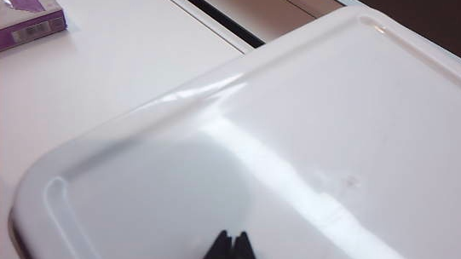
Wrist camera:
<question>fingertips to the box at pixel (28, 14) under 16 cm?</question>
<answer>no</answer>
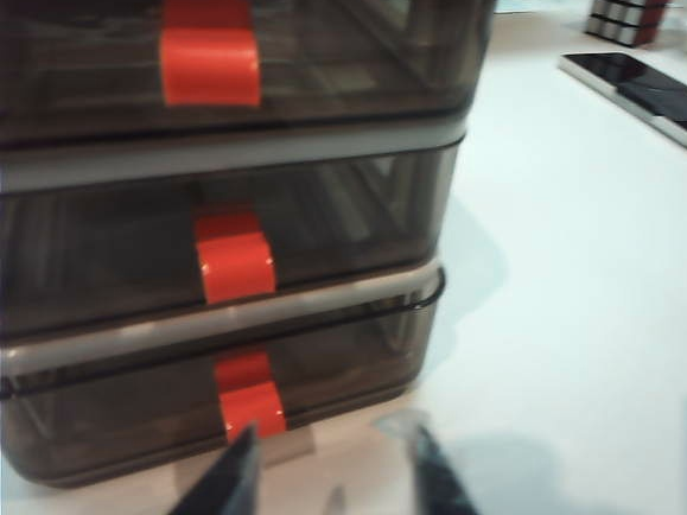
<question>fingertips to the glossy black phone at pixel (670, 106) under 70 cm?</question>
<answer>yes</answer>
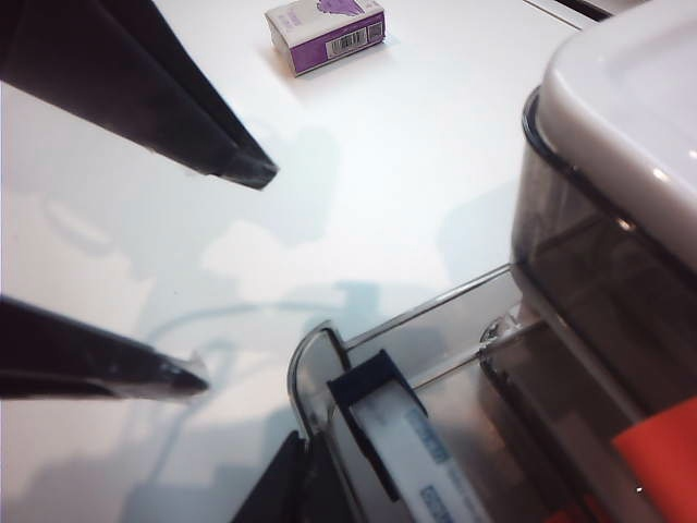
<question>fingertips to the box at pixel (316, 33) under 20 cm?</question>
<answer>no</answer>
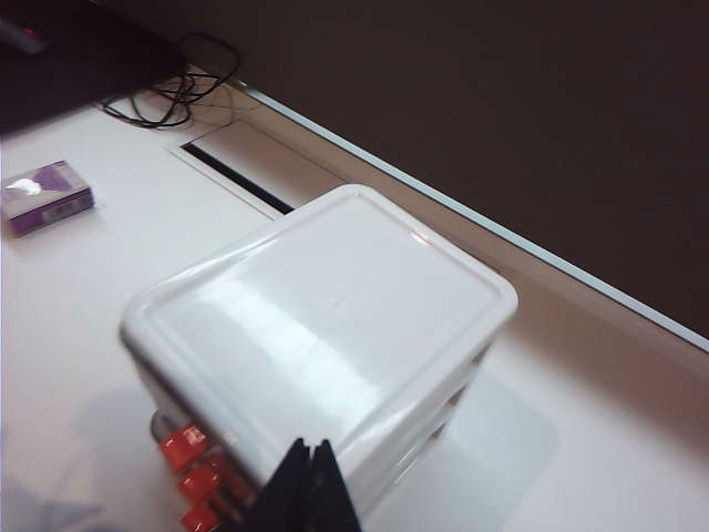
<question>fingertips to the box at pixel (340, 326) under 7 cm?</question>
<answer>no</answer>
